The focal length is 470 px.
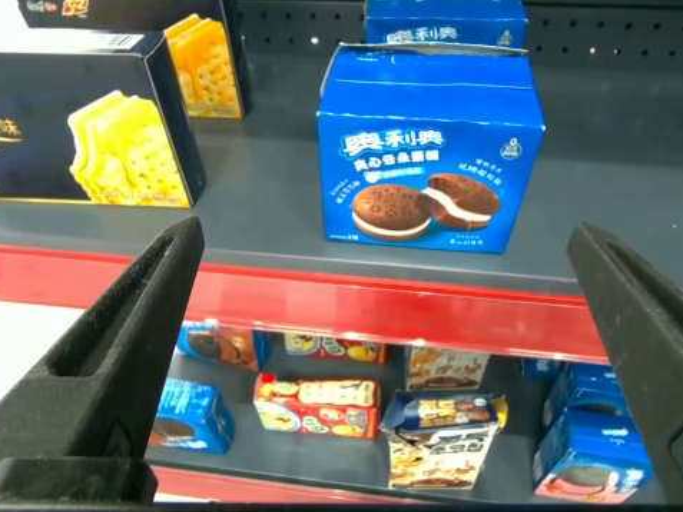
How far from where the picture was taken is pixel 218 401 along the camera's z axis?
1.785ft

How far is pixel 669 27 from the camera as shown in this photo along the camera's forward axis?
386 millimetres

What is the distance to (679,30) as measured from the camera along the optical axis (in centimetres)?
38.5

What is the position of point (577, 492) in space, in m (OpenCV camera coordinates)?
(0.261, 0.262, 0.503)

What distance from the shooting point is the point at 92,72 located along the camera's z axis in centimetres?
23.6

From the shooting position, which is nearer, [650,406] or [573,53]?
[650,406]

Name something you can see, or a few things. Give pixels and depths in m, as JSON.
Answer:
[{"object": "blue cookie box", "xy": [431, 149], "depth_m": 0.222}]

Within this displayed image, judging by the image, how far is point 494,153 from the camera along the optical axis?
218 mm

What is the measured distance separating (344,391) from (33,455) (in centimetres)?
48.4

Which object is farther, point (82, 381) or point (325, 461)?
point (325, 461)

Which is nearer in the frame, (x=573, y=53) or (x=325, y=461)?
(x=573, y=53)

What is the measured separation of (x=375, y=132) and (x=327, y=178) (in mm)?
36

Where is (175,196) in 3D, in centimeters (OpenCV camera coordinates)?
(-10.2, -3.7, 28.9)

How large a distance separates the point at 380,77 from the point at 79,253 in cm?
19.8

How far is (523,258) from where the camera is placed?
25.9 cm

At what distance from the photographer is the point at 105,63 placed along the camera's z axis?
0.232 metres

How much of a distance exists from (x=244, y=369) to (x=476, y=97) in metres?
0.513

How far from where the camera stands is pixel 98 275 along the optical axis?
279mm
